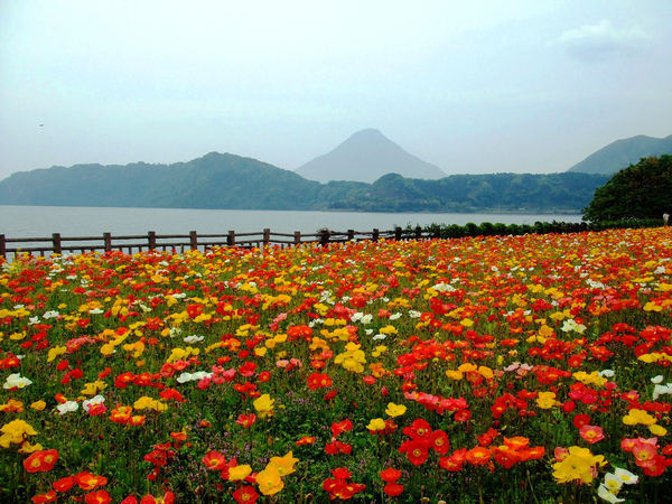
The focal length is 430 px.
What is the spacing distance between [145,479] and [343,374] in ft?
5.69

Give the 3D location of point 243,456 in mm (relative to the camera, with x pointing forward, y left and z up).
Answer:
(2555, 553, -1223)

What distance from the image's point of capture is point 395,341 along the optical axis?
4.41 metres

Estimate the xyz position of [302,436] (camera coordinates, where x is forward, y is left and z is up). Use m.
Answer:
(2.74, 0.21, -1.18)

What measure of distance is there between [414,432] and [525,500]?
0.66 meters

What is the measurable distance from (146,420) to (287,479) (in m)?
1.19

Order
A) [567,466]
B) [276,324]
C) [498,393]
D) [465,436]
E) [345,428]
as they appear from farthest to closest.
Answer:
1. [276,324]
2. [498,393]
3. [465,436]
4. [345,428]
5. [567,466]

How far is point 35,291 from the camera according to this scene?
271 inches

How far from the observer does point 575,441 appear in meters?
2.72

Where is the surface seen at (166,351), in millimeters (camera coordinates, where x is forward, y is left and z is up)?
(4289, 1705, -996)

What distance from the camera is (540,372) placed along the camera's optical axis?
2.77 m

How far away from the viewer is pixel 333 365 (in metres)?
3.90

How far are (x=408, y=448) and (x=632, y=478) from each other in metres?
1.02

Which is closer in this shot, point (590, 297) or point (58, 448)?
point (58, 448)

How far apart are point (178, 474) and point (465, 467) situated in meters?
1.65

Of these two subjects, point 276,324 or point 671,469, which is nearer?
point 671,469

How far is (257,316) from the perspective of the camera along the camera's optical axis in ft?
15.1

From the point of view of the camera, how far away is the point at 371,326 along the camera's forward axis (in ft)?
15.8

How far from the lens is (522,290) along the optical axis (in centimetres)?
531

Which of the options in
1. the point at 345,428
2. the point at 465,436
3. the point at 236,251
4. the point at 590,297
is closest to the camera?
the point at 345,428

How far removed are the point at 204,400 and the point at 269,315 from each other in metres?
2.02

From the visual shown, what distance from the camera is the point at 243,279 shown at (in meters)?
6.49

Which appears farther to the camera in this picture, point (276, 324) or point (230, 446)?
point (276, 324)
